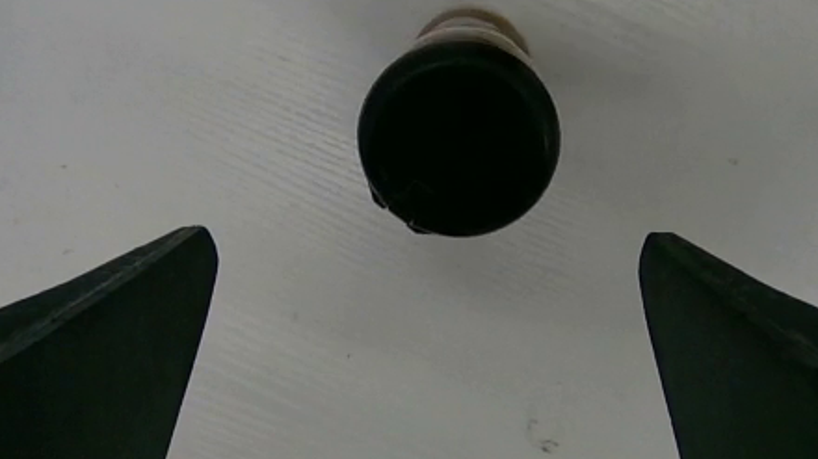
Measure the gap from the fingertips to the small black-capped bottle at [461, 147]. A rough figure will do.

~2 cm

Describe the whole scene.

The camera looks down on a pale, whitish surface with faint grain lines and a few small marks. An object with a round black top stands near the upper middle, with a lighter, brownish part showing behind it. Two dark gripper fingers reach in from the lower left and lower right corners.

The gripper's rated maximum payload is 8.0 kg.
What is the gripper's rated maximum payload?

The gripper's rated maximum payload is 8.0 kg.

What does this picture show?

It shows a round black-topped object on a pale surface, seen from above with two dark gripper fingers at the edges.

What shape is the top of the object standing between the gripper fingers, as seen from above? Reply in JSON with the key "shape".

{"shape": "circle"}

